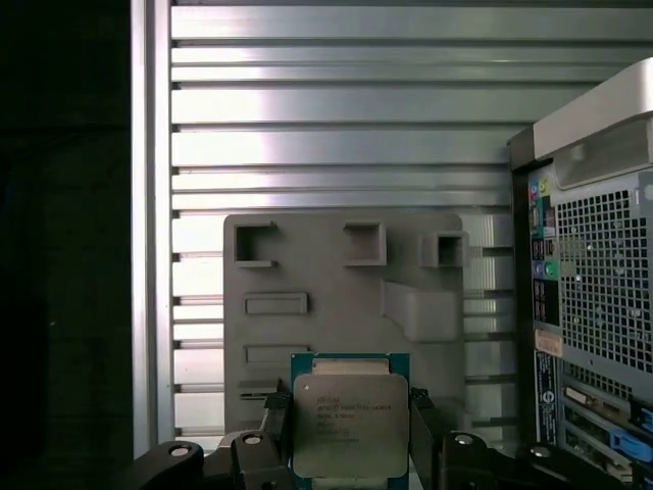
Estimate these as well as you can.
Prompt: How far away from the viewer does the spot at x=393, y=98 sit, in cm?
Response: Approx. 37.9cm

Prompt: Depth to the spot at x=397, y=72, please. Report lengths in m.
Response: Approx. 0.380m

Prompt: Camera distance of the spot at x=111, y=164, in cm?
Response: Approx. 119.6cm

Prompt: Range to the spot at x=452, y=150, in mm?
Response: Approx. 380mm

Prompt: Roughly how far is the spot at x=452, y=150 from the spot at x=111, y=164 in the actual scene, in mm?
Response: Approx. 1122mm

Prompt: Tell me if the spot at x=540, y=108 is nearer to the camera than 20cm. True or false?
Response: False

